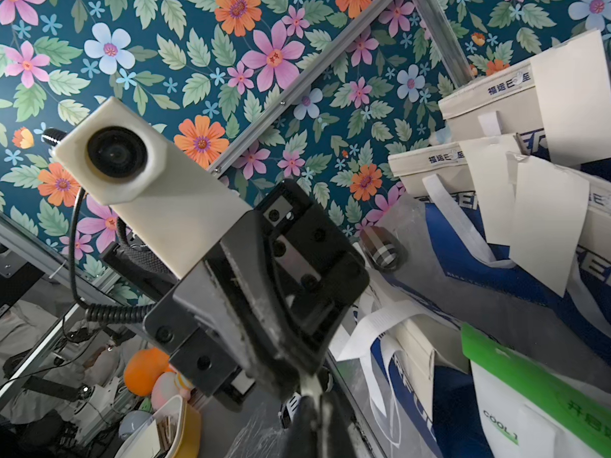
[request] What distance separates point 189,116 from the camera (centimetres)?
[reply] The camera is 76.6 cm from point 189,116.
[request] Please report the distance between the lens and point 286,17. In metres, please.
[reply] That's 0.754 m.
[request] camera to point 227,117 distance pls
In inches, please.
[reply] Somewhere near 31.1 in.
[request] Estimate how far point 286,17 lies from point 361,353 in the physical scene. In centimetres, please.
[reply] Looks like 71.5 cm.
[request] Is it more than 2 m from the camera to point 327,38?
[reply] no
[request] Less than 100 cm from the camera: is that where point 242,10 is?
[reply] yes
